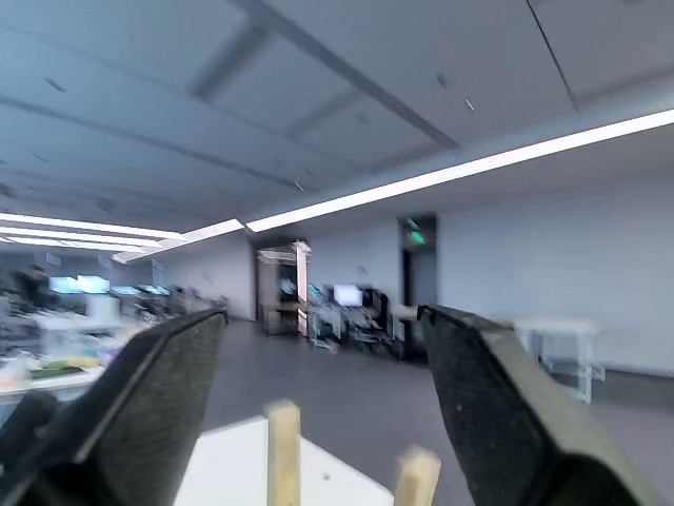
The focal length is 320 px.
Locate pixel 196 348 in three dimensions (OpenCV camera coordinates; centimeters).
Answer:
(-3.4, 1.8, 7.9)

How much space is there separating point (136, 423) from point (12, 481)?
0.018 meters

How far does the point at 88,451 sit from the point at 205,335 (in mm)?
38

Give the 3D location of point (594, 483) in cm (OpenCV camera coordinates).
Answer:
(4.0, 3.2, 4.9)

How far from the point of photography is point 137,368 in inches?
2.40

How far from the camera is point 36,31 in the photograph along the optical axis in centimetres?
149.5

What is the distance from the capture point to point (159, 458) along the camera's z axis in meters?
0.063

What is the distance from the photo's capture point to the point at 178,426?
69 millimetres

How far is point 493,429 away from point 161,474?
2.62 inches

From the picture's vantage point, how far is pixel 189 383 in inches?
2.93

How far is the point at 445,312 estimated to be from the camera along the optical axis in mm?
86

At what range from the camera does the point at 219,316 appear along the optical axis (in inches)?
3.73

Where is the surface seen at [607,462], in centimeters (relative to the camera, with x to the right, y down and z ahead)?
(4.2, 2.9, 4.8)

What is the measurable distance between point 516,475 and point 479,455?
11mm

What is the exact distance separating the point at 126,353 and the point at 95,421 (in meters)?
0.017

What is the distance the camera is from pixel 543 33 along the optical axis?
66.86 inches

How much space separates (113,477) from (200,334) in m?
0.035

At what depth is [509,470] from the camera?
0.060m
